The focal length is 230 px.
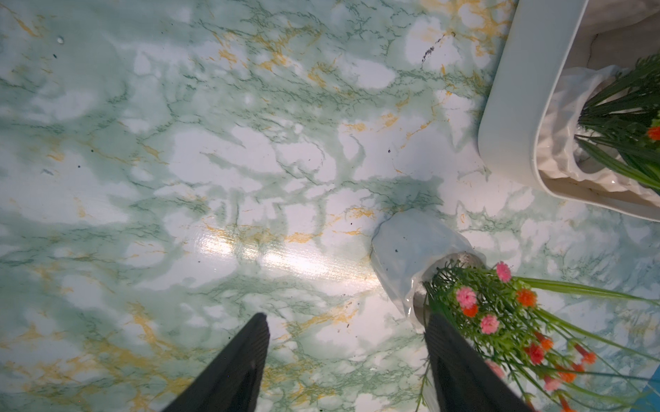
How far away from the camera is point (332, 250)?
256 mm

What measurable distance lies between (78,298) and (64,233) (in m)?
0.06

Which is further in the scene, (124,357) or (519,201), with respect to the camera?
(519,201)

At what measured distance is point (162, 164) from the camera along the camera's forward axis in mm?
202

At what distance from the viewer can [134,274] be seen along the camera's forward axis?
22.5 centimetres

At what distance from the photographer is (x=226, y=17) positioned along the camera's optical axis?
0.18m

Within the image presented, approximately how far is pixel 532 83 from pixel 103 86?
13.08 inches

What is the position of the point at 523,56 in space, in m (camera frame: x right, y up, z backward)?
(0.170, 0.123, -0.190)

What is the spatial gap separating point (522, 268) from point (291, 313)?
0.32 m

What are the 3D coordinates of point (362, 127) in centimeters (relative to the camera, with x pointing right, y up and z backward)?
(3.2, 7.2, -22.3)

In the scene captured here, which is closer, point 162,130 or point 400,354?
point 162,130

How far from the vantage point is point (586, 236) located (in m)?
0.33

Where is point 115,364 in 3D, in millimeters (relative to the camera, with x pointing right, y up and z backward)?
(-204, -142, -246)

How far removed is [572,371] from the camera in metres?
0.12

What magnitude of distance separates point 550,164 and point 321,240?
21.9 centimetres

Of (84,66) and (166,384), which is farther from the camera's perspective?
(166,384)

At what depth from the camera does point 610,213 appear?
33.0 centimetres

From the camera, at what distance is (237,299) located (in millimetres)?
251

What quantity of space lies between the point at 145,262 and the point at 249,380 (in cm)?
19.4

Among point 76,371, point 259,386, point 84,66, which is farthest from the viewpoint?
point 76,371

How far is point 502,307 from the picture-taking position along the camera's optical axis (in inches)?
5.22

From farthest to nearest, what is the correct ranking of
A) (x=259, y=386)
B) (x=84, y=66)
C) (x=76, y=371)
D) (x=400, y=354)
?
(x=400, y=354)
(x=76, y=371)
(x=84, y=66)
(x=259, y=386)

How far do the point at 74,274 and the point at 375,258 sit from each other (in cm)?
26.6
